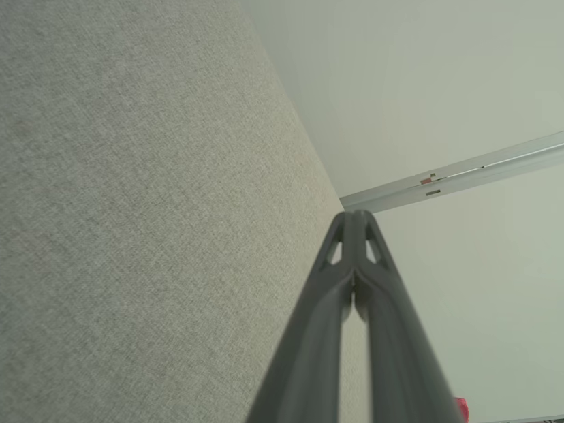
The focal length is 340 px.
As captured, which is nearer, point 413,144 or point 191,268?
point 191,268

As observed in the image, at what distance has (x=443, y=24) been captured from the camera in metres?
0.57

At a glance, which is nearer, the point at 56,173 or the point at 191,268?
the point at 56,173

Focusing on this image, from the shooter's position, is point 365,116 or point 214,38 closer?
point 214,38

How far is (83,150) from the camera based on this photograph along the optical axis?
0.18 meters

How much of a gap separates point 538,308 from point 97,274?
1.03 metres

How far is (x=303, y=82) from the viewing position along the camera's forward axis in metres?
0.71

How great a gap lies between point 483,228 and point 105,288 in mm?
812

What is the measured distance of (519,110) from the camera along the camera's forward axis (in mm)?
592

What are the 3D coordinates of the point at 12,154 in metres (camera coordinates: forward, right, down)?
(0.158, -0.115, -0.025)

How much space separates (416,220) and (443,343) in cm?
46.2

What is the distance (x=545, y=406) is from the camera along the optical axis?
3.183ft

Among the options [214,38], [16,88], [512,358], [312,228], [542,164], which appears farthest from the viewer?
[512,358]

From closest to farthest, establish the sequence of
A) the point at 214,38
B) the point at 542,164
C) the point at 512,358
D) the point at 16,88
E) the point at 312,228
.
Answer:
the point at 16,88, the point at 214,38, the point at 312,228, the point at 542,164, the point at 512,358

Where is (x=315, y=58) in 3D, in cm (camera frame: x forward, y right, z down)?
(67.7, 6.9, -31.8)

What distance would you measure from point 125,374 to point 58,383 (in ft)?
0.09

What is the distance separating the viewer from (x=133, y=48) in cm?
22.5

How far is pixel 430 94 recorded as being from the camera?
25.14 inches

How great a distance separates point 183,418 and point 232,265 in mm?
95

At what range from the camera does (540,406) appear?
0.98 meters

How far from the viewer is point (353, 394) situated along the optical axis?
351 mm

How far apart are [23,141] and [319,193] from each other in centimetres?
30.6

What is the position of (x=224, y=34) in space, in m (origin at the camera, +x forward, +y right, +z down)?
(0.329, -0.055, -0.173)
